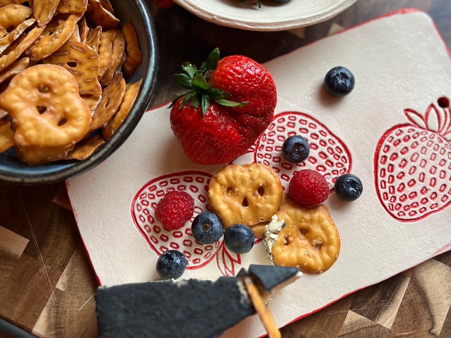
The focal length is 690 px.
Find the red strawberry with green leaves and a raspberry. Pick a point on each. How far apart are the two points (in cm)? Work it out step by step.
Red strawberry with green leaves: pixel (222, 107), depth ≈ 33.5 cm
Raspberry: pixel (175, 210), depth ≈ 34.2 cm
Gap across the image ≈ 5.6 cm
Depth gap = 34.2 - 33.5 = 0.7 cm
Straight-line distance = √(gap across the image² + depth gap²) = √(5.6² + 0.7²) = 5.6 cm
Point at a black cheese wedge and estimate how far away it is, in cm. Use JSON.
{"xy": [169, 322], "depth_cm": 30.2}
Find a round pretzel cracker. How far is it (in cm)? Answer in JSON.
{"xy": [306, 238], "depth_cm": 35.2}
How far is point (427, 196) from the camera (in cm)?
36.4
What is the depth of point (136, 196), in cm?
35.5
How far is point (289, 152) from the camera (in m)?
0.35
